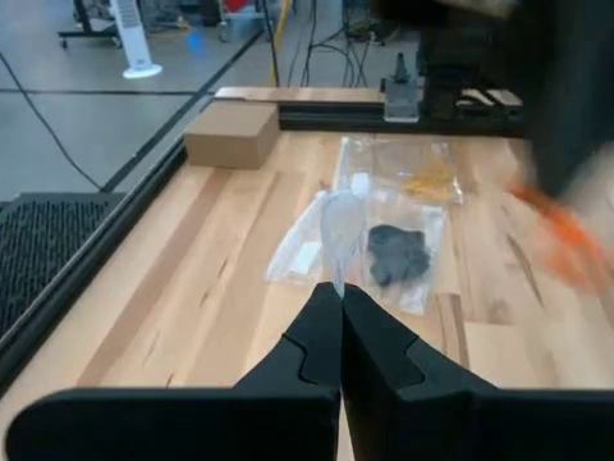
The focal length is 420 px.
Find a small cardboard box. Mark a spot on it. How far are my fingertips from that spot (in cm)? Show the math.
Where the fingertips would meet: at (339, 307), depth ~ 11.0 cm
Small cardboard box: at (230, 136), depth ~ 54.9 cm
Ahead = object depth - fingertip depth = 54.9 - 11.0 = 43.9 cm
Right of the fingertips ~ -10.4 cm
Down from the fingertips ~ -14.9 cm
Distance = sqrt(ahead**2 + right**2 + down**2) = sqrt(43.9**2 + (-10.4)**2 + (-14.9)**2) = 47.5 cm
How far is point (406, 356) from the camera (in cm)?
6.7
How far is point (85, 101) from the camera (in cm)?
293.2
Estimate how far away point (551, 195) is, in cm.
14.2
